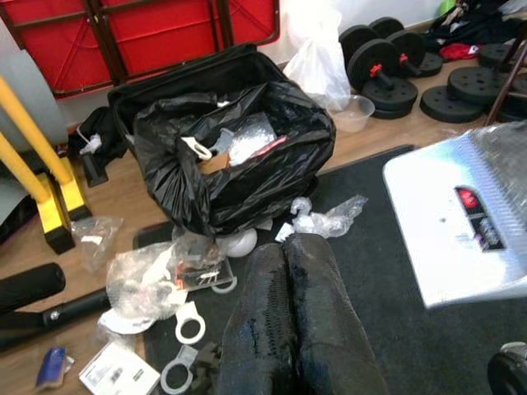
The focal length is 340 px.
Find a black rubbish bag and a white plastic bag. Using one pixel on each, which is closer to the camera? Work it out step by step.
Black rubbish bag: pixel (229, 201), depth ≈ 79.8 cm
White plastic bag: pixel (315, 67), depth ≈ 123.4 cm
Depths: 79.8 < 123.4
Closer to the camera: black rubbish bag
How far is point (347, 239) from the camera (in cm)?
85.6
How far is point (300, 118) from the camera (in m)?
0.91
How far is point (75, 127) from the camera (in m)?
1.21
